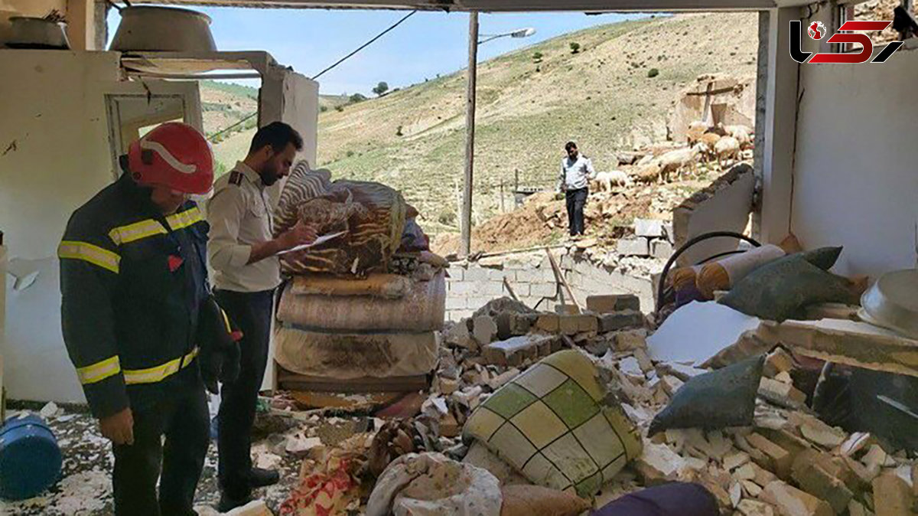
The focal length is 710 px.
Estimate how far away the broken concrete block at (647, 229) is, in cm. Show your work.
Edge pixels: (633, 227), (664, 229)
Physical span ≈ 40.8 cm
Span in the image = √((664 - 633)² + (229 - 227)²) = 31 px
Distance from the camera = focal length × physical span / span in the image = 710 × 40.8 / 31 = 934.5 cm
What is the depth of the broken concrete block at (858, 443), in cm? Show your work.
Edge pixels: (839, 453), (870, 434)
Physical span ≈ 15.7 cm
Span in the image = √((870 - 839)² + (453 - 434)²) = 36 px
Distance from the camera = focal length × physical span / span in the image = 710 × 15.7 / 36 = 309.6 cm
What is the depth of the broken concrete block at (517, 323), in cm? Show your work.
Edge pixels: (495, 321), (536, 321)
Physical span ≈ 28.4 cm
Span in the image = 536 - 495 = 41 px
Distance from the camera = focal length × physical span / span in the image = 710 × 28.4 / 41 = 491.8 cm
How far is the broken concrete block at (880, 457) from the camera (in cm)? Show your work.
Edge pixels: (870, 445), (892, 465)
Physical span ≈ 12.5 cm
Span in the image = √((892 - 870)² + (465 - 445)²) = 30 px
Distance from the camera = focal length × physical span / span in the image = 710 × 12.5 / 30 = 295.8 cm
